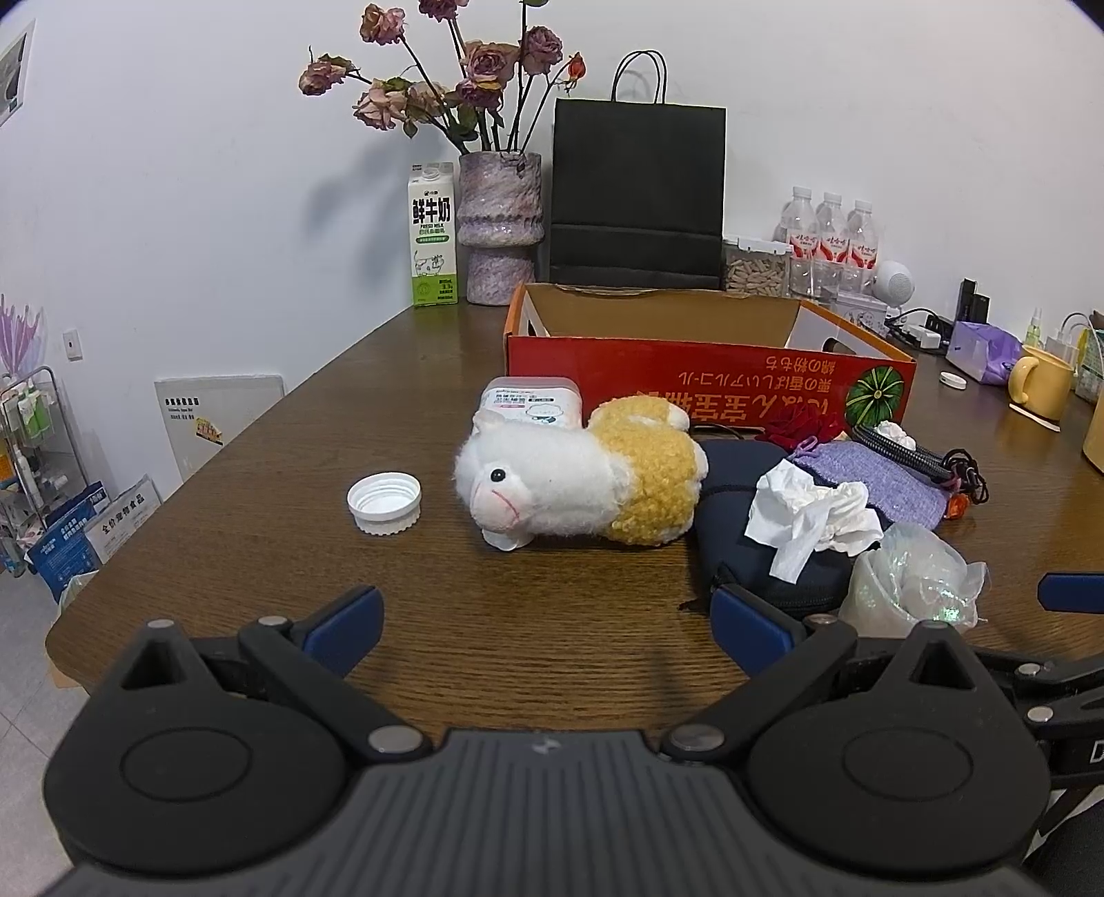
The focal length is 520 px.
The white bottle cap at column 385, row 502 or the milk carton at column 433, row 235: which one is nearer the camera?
The white bottle cap

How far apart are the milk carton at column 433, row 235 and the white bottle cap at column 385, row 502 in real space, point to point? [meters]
0.627 m

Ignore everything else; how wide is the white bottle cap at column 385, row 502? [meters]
0.041 m

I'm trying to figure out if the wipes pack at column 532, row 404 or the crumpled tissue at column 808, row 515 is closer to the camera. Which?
The crumpled tissue

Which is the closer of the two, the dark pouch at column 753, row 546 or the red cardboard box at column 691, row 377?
The dark pouch

